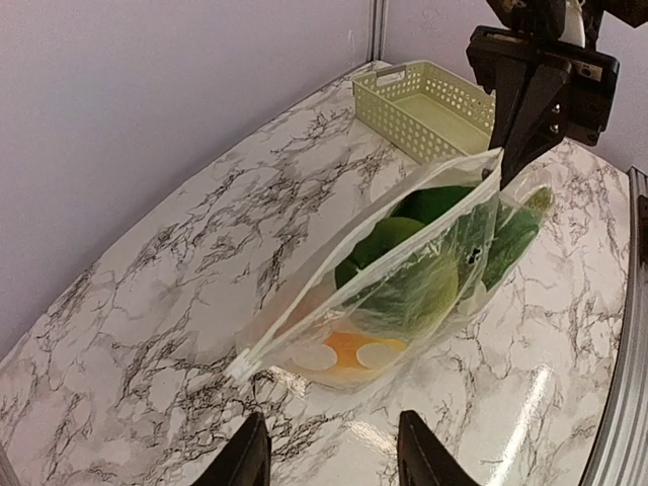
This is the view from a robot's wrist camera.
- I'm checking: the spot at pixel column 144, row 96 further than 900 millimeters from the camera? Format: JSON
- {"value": false}
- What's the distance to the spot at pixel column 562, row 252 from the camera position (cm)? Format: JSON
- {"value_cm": 43.8}
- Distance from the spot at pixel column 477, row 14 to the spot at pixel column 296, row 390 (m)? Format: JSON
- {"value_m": 0.820}
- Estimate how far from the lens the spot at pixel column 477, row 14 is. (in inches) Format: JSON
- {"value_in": 23.7}
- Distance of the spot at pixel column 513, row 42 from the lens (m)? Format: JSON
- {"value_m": 0.168}
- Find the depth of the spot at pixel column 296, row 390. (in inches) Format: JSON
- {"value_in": 13.4}
